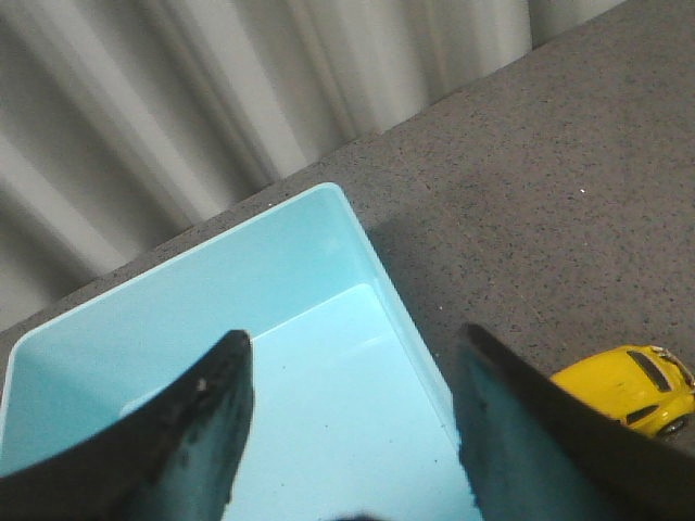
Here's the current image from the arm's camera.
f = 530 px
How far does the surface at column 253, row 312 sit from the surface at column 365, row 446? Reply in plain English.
Around 129 mm.
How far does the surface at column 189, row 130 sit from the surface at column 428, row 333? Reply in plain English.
Around 284 mm.
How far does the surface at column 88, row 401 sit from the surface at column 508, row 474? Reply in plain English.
Around 369 mm.
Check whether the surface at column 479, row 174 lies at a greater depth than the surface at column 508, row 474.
yep
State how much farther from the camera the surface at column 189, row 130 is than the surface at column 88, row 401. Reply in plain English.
Looks like 109 mm.
